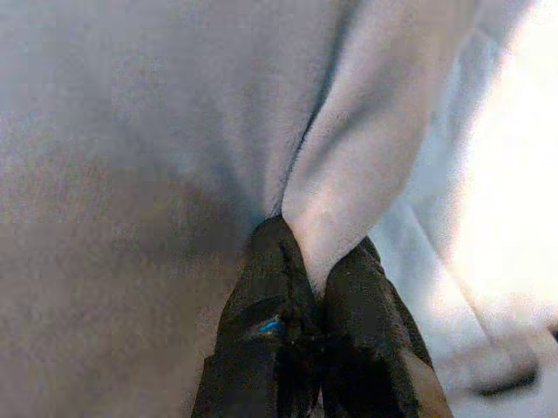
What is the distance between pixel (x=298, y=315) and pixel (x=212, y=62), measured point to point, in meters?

0.057 m

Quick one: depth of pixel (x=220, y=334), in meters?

0.066 m

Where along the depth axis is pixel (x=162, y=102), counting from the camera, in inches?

3.1 in

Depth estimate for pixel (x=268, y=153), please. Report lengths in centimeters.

8.5 cm

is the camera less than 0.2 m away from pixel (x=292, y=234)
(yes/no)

yes

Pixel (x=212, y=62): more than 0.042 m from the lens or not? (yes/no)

yes

